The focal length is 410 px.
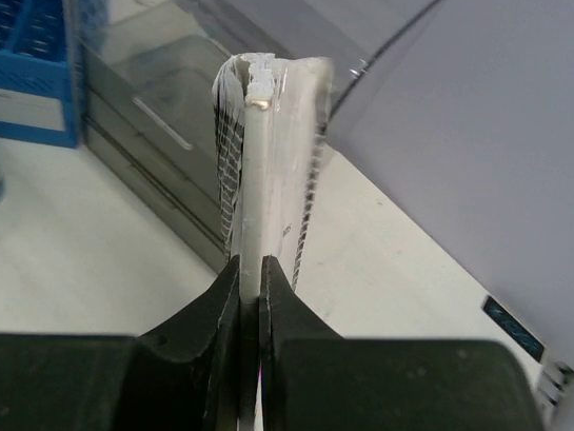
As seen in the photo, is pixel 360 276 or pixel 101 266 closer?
pixel 101 266

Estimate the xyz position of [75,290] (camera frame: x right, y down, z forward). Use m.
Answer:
(-0.219, 0.077, 0.416)

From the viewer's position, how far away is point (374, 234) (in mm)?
598

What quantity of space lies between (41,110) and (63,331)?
0.23 meters

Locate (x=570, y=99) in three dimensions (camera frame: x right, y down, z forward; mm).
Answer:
(293, -120, 434)

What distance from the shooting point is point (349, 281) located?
21.27 inches

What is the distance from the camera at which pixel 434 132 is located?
1.789ft

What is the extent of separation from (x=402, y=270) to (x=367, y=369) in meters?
0.57

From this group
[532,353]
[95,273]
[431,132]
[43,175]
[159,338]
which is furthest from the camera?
[532,353]

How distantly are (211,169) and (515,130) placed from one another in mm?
356

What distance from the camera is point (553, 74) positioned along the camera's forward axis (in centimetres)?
43.1

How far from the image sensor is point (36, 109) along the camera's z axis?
0.43 meters

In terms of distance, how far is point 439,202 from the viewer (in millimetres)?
597

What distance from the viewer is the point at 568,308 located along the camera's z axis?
1.844 feet

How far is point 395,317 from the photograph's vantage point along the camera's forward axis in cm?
53.7

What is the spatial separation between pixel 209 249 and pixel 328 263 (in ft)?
0.56

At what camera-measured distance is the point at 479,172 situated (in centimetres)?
53.6

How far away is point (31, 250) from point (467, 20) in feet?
1.73

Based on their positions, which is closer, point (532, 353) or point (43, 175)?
point (43, 175)

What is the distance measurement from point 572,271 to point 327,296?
1.034 ft

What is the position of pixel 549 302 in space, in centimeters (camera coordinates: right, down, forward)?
(36.2, 12.1, 57.5)

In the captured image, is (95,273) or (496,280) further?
(496,280)

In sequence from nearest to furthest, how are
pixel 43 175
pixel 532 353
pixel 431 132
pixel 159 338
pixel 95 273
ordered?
pixel 159 338, pixel 95 273, pixel 43 175, pixel 431 132, pixel 532 353
